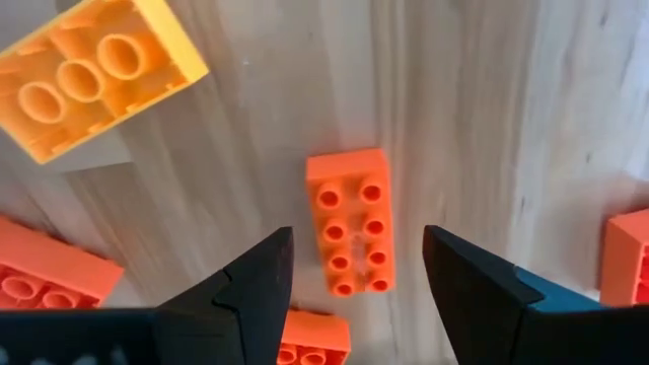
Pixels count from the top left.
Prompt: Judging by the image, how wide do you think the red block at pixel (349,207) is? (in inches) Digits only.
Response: 1.2

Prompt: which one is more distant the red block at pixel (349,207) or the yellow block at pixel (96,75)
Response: red block

